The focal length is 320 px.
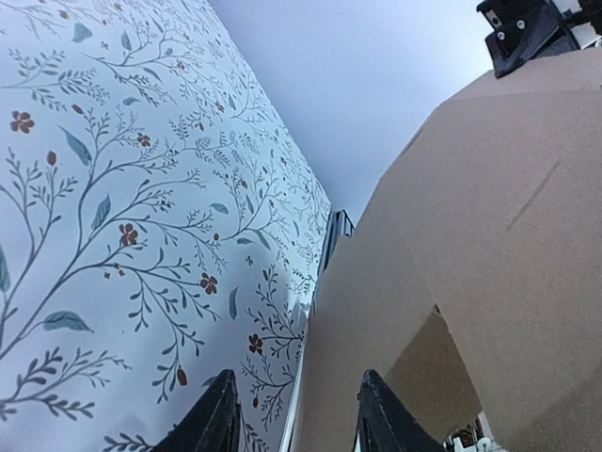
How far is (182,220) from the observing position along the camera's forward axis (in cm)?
23.2

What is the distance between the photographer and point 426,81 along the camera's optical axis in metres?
0.610

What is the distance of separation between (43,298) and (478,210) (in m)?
0.205

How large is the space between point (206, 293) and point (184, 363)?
0.194ft

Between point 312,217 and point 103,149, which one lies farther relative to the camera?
point 312,217

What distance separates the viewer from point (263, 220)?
359 mm

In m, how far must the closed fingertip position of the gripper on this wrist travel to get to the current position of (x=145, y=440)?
0.100

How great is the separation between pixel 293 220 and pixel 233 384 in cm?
35.6

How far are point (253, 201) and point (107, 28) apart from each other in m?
0.242

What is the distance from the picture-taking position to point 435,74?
1.970 ft

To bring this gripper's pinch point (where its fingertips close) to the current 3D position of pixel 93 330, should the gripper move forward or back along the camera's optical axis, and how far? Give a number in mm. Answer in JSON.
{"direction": "forward", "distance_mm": 37}

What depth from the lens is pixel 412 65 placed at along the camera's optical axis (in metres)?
0.600

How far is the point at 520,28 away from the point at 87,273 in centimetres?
32.0

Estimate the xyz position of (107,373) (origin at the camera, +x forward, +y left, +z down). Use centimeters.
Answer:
(12.5, 9.3, 7.4)

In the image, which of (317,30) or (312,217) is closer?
(312,217)

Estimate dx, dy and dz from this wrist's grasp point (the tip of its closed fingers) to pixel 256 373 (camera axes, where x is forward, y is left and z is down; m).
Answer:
(0.134, 0.033, 0.065)

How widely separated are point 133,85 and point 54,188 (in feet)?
0.466

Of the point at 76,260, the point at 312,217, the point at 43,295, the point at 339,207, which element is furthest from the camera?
the point at 339,207

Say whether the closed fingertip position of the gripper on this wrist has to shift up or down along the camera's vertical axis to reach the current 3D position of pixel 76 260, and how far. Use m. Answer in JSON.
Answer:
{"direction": "up", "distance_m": 0.032}

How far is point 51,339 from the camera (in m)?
0.107

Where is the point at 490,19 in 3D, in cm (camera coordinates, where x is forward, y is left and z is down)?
(20.0, -16.3, -17.0)

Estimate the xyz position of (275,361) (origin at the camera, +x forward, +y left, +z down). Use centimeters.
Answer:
(25.5, 2.0, 12.0)

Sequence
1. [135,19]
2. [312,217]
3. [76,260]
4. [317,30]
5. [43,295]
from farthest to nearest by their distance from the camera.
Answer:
[317,30], [312,217], [135,19], [76,260], [43,295]

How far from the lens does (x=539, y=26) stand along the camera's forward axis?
0.147 metres

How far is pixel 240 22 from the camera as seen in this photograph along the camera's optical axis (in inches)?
23.81

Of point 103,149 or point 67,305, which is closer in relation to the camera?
point 67,305

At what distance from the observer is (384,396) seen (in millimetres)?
74
